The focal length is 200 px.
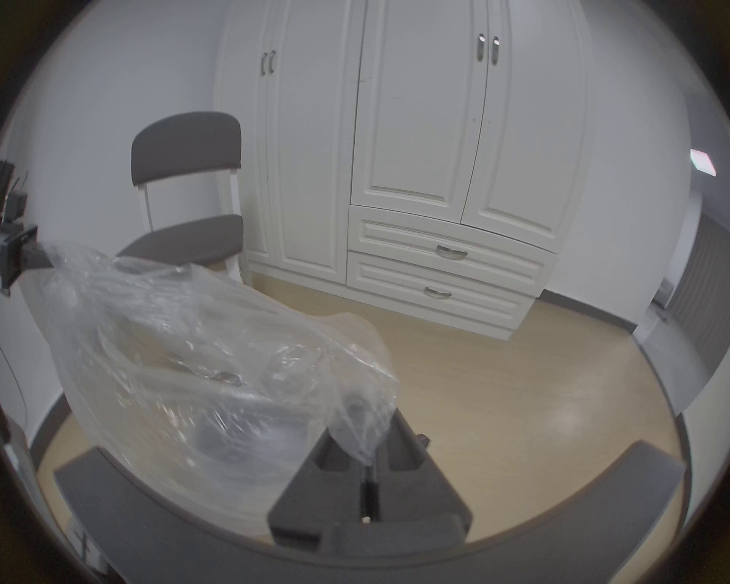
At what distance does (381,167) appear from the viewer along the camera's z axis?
1.946ft

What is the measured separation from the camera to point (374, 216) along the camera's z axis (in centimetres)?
68.5

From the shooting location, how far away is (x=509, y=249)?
22.76 inches

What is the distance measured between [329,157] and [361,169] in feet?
0.42

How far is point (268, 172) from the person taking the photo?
0.71 meters

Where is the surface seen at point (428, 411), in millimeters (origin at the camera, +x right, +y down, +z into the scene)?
(190, 356, 522)

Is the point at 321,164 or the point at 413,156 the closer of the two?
the point at 413,156

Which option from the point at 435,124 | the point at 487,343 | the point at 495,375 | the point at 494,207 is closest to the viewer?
the point at 435,124

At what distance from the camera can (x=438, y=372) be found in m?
0.64

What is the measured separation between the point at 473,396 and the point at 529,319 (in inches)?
28.04

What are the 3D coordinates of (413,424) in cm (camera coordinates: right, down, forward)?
(13.8, 37.4, 48.7)

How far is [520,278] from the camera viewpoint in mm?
609

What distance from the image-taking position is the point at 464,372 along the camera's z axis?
2.119 ft

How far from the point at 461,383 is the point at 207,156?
112.4 centimetres

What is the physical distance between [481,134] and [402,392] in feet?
2.73

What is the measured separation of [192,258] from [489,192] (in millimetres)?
799

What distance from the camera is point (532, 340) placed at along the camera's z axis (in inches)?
31.19

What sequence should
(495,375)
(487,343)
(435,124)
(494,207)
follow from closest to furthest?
(435,124)
(494,207)
(495,375)
(487,343)

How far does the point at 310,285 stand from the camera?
1.00 meters

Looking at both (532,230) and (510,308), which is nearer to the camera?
(532,230)

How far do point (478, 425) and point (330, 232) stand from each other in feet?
2.85

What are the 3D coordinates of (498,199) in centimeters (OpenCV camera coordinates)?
(42.7, -29.7, 52.2)

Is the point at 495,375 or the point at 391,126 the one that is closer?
the point at 391,126
